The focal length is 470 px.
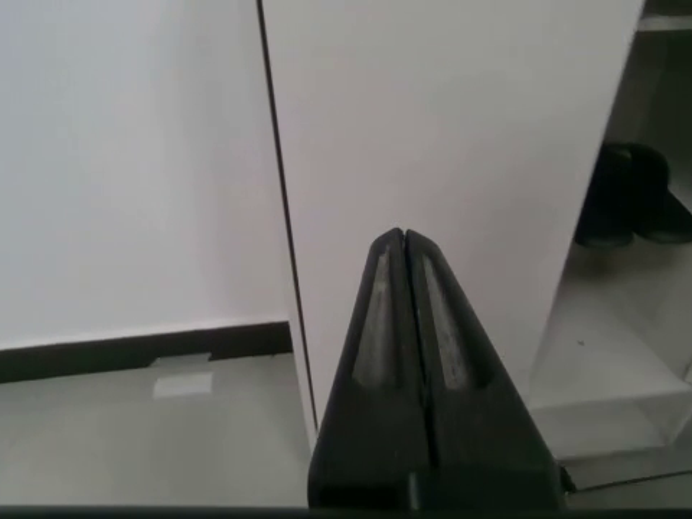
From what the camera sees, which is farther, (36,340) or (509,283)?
(36,340)

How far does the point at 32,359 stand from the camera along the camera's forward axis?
2.490ft

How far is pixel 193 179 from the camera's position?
2.057 ft

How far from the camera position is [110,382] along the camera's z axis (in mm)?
724

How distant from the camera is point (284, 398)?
2.288 feet

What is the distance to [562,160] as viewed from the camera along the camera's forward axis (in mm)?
348

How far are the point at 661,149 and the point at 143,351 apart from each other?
815mm

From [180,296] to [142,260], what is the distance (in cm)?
8.3

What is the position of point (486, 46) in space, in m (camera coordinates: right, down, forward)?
(0.087, -0.131, 0.288)

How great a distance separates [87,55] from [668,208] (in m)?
0.648

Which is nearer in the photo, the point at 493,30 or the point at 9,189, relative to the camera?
the point at 493,30

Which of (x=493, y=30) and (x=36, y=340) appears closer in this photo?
(x=493, y=30)

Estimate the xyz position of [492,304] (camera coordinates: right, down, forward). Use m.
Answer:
(0.138, 0.043, 0.438)

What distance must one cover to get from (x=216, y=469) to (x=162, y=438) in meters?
0.094

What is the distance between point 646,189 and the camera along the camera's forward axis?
51.3 cm

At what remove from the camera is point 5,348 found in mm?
762

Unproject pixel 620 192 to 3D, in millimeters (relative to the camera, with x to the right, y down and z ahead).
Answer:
(309, -76, 518)

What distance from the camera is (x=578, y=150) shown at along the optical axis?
0.345 meters

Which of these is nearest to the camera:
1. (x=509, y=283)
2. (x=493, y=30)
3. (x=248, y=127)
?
(x=493, y=30)

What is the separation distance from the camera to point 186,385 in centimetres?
71.5

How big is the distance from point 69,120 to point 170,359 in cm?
37.4

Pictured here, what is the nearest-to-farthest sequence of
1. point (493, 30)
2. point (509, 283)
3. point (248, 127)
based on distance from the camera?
point (493, 30) → point (509, 283) → point (248, 127)

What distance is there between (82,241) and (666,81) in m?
0.807
